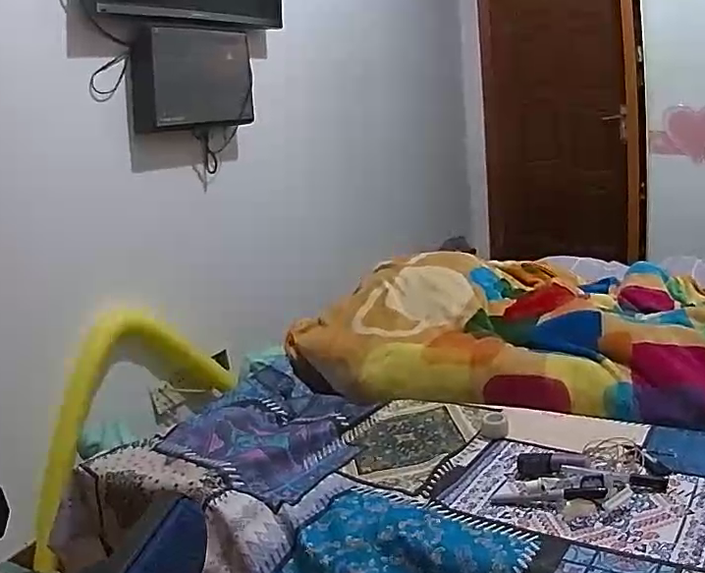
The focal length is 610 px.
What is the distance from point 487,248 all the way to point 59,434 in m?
2.647

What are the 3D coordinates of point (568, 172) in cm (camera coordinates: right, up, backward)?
(113.4, 62.5, -305.8)

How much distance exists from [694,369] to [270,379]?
72.5cm

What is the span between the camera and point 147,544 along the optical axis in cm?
10.5

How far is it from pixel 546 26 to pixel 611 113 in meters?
0.598

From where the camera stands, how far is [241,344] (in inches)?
75.25

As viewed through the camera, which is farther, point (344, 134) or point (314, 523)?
point (344, 134)

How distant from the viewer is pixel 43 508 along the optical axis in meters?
1.258

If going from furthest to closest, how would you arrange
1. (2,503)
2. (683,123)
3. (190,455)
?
(683,123)
(190,455)
(2,503)

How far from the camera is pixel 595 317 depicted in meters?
0.956

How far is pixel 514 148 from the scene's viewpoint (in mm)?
3200

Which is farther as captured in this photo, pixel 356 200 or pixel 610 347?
pixel 356 200

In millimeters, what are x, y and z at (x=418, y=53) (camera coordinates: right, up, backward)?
(291, 1136, -2790)

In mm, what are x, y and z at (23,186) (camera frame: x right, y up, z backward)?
(-772, 240, -1248)

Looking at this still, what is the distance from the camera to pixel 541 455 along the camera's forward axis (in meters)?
0.669

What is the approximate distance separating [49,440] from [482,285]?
3.555 ft

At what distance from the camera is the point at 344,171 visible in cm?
235.0

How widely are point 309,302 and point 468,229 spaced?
4.845 feet

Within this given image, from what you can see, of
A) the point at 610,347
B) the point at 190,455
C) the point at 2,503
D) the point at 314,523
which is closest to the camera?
the point at 2,503

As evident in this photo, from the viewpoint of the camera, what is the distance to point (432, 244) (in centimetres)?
301.8

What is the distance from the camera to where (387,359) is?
1.040 metres

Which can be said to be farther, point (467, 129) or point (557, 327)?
point (467, 129)

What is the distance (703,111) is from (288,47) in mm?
1638
